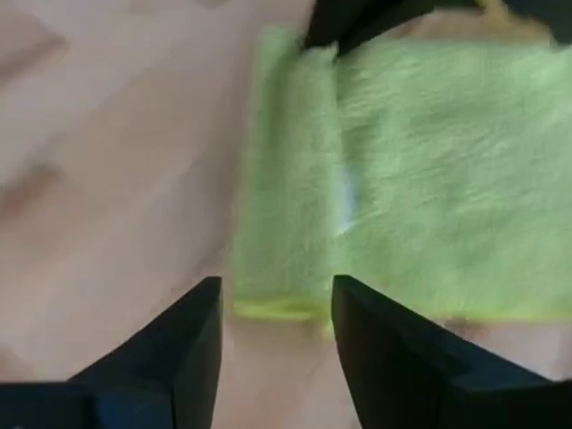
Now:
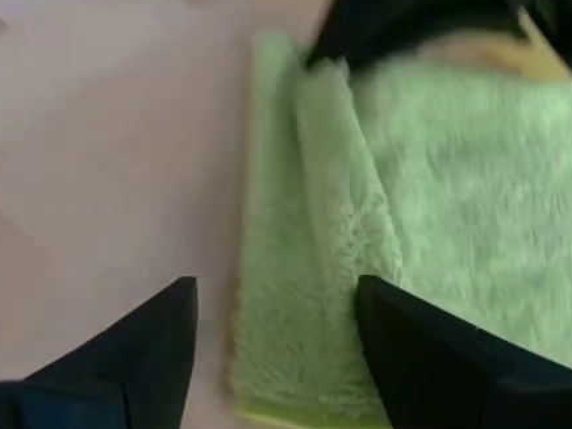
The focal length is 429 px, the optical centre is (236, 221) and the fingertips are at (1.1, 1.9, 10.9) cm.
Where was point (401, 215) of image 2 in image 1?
[374, 170]
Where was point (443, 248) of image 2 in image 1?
[412, 194]
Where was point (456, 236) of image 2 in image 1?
[427, 184]
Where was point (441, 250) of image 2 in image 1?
[409, 196]
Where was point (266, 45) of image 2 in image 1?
[265, 38]
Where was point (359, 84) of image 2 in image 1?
[343, 64]
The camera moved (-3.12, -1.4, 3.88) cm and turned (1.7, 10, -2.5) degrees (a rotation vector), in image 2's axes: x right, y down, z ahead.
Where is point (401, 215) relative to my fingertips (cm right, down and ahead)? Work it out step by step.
Same point in image 1: (374, 170)
Lens distortion: small
Without the rotation = (374, 170) rotated by (-1.7, -10, 2.5) degrees = (296, 189)
Parallax in x = 296 − 401 = -105 px
Pixels from centre = 296 − 236 = 60 px
Depth = (focal length × move right − pixels from centre × move ahead) ÷ parallax = (429 × (-3.12) − 60 × 3.88) ÷ (-105) = (-1338.48 − 232.8) ÷ (-105) = -1571.28 ÷ (-105) = 15.0 cm
Right of the camera = (x − centre x) × depth ÷ focal length = (401 − 236) × 15.0 ÷ 429 = 5.8 cm
Down from the camera = (y − centre y) × depth ÷ focal length = (215 − 221) × 15.0 ÷ 429 = -0.2 cm
Offset = (right, down, depth) − fingertips = (5.8, -0.2, 15.0) − (1.1, 1.9, 10.9) = (4.7, -2.1, 4.1) cm
Between the fingers? no
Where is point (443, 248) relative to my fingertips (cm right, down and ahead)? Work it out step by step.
Same point in image 1: (412, 194)
Lens distortion: small
Without the rotation = (412, 194) rotated by (-1.7, -10, 2.5) degrees = (330, 214)
Parallax in x = 330 − 443 = -113 px
Pixels from centre = 330 − 236 = 94 px
Depth = (focal length × move right − pixels from centre × move ahead) ÷ parallax = (429 × (-3.12) − 94 × 3.88) ÷ (-113) = (-1338.48 − 364.72) ÷ (-113) = -1703.2 ÷ (-113) = 15.1 cm
Right of the camera = (x − centre x) × depth ÷ focal length = (443 − 236) × 15.1 ÷ 429 = 7.3 cm
Down from the camera = (y − centre y) × depth ÷ focal length = (248 − 221) × 15.1 ÷ 429 = 1.0 cm
Offset = (right, down, depth) − fingertips = (7.3, 1.0, 15.1) − (1.1, 1.9, 10.9) = (6.2, -0.9, 4.2) cm
Between the fingers? no
